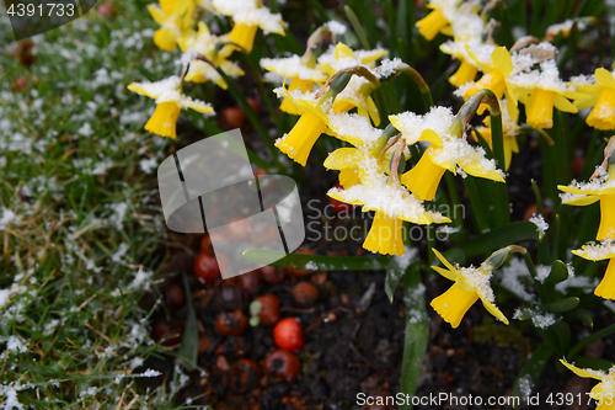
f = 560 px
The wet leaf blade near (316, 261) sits three hundred seven millimetres from the camera.
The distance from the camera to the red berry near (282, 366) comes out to three hundred forty-eight millimetres.
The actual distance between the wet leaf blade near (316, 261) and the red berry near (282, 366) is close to eighty-three millimetres.
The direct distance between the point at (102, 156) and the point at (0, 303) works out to one hundred twenty-three millimetres.
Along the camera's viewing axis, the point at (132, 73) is four hundred sixty-three millimetres out.
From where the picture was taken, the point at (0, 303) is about three hundred forty-three millimetres away.
